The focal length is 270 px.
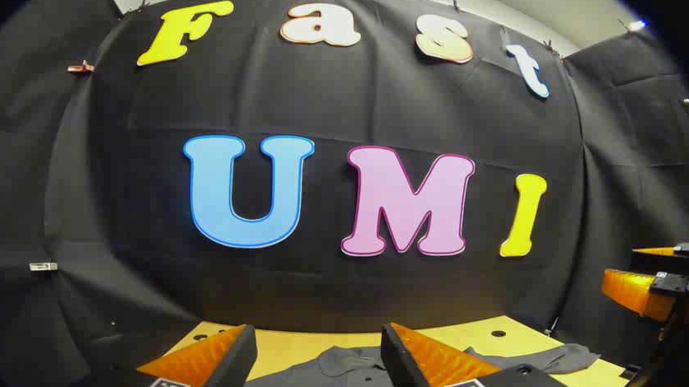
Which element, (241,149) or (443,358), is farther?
(241,149)

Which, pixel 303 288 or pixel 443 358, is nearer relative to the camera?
pixel 443 358

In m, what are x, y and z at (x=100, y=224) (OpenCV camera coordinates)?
(-0.727, 0.089, 0.535)

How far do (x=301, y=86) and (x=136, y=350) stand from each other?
1045 millimetres

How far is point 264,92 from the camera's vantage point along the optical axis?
0.625m

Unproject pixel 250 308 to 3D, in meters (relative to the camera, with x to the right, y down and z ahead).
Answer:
(-0.270, 0.379, 0.664)

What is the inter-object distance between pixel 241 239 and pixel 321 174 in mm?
276

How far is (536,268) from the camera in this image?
0.718 metres

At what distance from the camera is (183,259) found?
60.8 centimetres

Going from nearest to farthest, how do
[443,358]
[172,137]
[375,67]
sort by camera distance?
1. [443,358]
2. [172,137]
3. [375,67]

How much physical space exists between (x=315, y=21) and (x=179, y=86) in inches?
18.55

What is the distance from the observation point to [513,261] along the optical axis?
70.9 centimetres

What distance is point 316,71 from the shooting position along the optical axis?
0.651 m

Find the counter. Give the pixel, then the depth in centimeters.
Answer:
[288,345], 60.5 centimeters

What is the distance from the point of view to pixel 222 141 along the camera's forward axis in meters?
0.601

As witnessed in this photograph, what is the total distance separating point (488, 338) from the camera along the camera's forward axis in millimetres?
612

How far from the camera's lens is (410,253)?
677 millimetres

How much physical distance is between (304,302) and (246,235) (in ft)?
0.883
